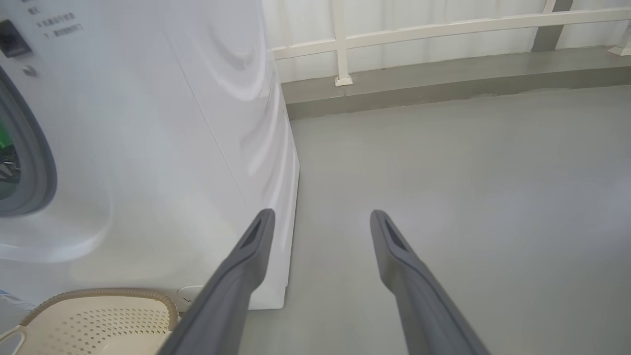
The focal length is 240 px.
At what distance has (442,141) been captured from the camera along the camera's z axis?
782 millimetres

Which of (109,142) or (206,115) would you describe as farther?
(206,115)

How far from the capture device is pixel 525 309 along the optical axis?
14.96 inches

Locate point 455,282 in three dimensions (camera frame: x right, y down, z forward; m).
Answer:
(0.254, 0.153, 0.440)

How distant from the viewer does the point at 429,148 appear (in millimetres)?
768

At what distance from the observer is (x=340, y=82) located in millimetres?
1093

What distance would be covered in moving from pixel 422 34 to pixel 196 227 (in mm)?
1126

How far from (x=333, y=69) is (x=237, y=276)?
4.038 feet

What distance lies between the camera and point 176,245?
29.8 cm

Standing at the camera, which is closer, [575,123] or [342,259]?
[342,259]

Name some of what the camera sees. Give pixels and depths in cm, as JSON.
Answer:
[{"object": "low kerb", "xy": [443, 84], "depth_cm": 95.0}, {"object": "white railing", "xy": [443, 26], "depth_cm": 93.2}]

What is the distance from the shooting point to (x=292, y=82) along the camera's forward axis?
1209mm

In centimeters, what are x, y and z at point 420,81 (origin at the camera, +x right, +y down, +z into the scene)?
(42.5, -48.3, 98.7)

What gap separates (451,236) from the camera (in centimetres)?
51.4

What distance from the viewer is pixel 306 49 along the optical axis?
1019mm

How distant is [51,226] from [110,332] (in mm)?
266

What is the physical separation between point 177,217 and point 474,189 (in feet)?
2.12

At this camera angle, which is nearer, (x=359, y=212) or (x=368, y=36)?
(x=359, y=212)
